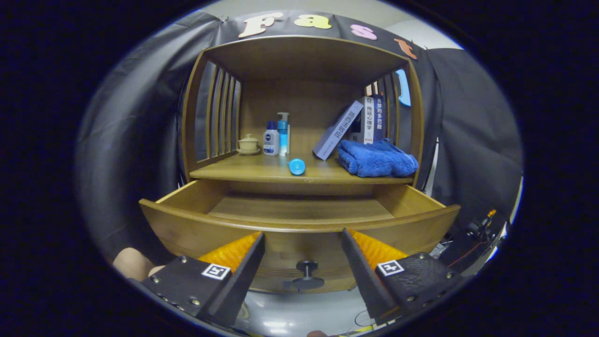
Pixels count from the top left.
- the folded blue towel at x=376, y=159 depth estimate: 294 mm
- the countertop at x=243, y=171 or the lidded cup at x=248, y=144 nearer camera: The countertop
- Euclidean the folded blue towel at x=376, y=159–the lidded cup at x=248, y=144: 441 mm
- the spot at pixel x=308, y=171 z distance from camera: 351 mm
